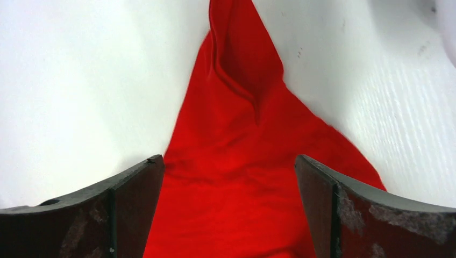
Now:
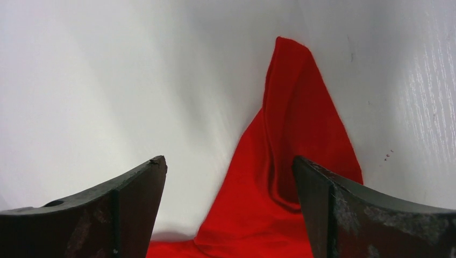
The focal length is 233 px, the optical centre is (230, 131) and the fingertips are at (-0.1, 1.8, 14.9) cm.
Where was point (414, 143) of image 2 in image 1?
[316, 41]
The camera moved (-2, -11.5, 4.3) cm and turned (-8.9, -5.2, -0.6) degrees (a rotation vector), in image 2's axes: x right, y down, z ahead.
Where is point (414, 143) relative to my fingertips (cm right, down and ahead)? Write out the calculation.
Same point in image 1: (316, 41)
Lens distortion: small
Corrected for the turn = (316, 41) rotated by (8.9, 5.2, 0.6) degrees = (350, -7)
Disparity in y = -7 - 143 = -150 px
Pixels from centre = -7 - 131 = -138 px
Depth = (focal length × move down - pixels from centre × move ahead) / disparity = (233 × (-11.5) - (-138) × 4.3) / (-150) = (-2679.5 - (-593.4)) / (-150) = -2086.1 / (-150) = 13.9 cm
Right of the camera ≈ 11.2 cm
Down from the camera ≈ 0.7 cm
From the fingertips = (right, down, depth) - fingertips = (11.2, 0.7, 13.9) - (-0.1, 1.8, 14.9) = (11.3, -1.1, -1.0) cm
Between the fingers? no
